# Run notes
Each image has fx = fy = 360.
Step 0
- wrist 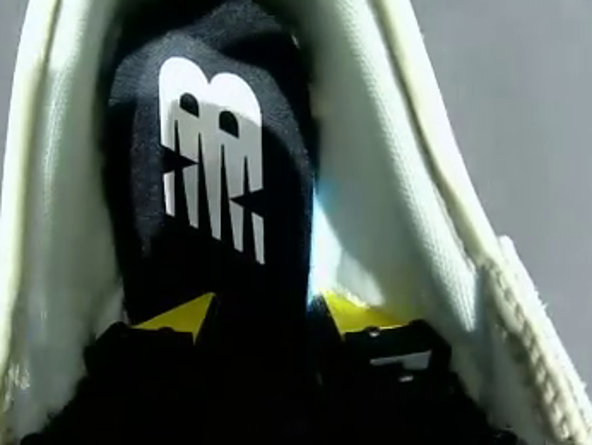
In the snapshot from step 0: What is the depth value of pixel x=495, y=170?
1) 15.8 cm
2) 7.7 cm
1
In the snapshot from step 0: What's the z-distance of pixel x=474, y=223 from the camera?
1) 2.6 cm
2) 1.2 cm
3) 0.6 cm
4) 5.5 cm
4
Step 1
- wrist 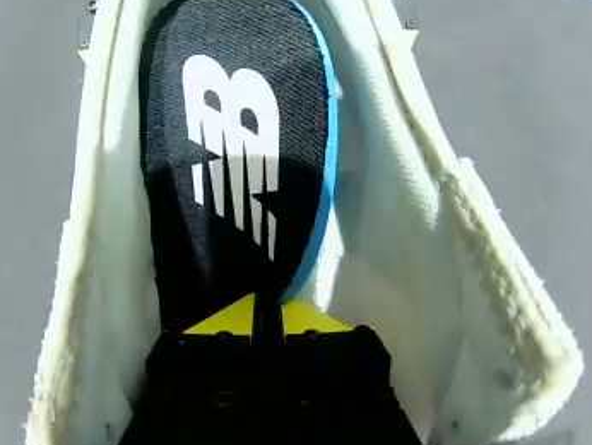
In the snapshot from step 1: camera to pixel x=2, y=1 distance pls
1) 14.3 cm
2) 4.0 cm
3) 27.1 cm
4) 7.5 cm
1
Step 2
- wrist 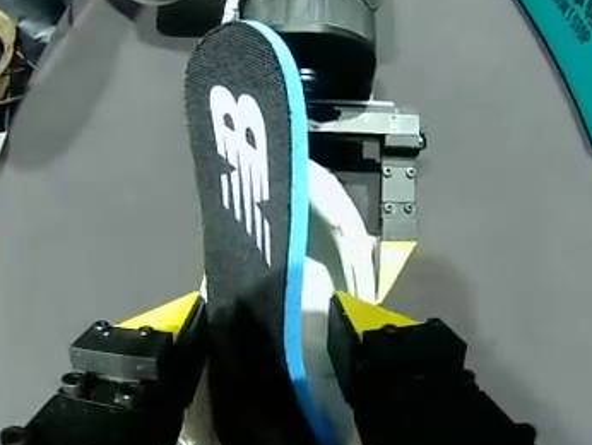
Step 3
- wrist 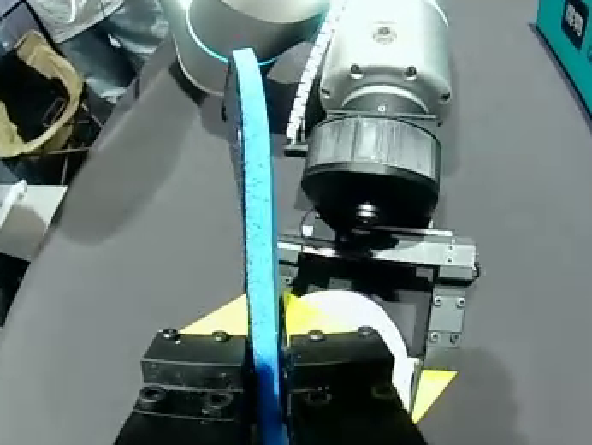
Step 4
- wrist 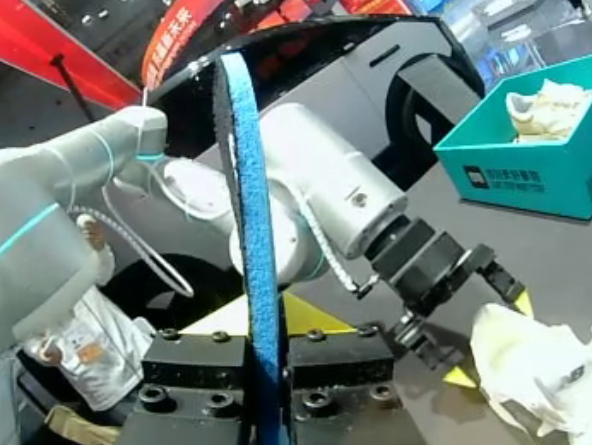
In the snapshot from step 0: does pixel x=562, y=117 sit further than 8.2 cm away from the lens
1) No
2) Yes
2
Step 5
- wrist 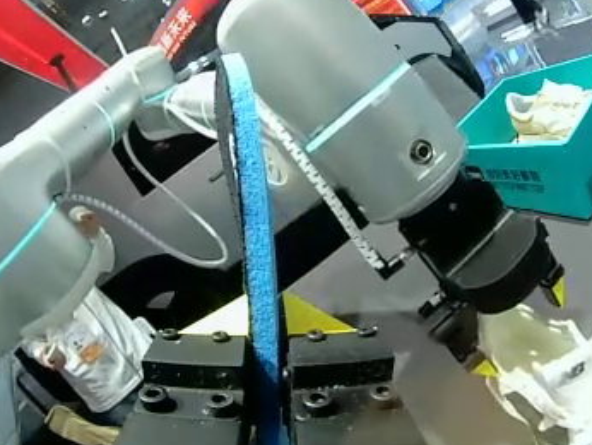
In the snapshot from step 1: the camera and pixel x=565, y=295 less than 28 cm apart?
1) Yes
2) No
1
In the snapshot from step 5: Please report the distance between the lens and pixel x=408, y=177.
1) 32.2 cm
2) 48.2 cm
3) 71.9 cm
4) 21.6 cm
4
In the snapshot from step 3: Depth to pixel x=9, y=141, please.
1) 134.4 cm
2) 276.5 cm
1
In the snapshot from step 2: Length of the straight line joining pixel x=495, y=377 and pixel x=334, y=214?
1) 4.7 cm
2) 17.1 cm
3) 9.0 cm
2
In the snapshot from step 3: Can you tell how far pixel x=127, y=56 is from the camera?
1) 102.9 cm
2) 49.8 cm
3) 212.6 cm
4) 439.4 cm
1
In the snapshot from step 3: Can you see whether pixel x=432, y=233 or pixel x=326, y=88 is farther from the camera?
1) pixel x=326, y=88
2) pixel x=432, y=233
1
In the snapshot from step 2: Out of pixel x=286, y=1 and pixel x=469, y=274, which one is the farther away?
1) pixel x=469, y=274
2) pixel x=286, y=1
1
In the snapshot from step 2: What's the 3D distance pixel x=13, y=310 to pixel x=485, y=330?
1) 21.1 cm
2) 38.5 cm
2
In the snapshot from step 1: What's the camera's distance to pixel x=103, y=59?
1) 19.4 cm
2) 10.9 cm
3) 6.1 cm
3
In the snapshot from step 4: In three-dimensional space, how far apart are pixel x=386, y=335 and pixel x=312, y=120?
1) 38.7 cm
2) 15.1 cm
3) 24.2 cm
1
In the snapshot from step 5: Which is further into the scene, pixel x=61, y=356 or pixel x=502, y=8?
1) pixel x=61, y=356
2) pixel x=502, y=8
2
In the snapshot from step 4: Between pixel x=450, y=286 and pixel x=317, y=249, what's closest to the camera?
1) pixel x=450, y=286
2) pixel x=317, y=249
1
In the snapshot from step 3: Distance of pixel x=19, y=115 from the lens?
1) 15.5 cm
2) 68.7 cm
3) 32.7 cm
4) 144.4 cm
4
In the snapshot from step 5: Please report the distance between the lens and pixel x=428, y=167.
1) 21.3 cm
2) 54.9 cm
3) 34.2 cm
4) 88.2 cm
1
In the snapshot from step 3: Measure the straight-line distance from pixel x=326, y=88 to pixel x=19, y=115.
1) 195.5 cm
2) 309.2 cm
1
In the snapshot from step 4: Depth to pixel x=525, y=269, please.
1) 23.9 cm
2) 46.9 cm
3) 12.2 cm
2
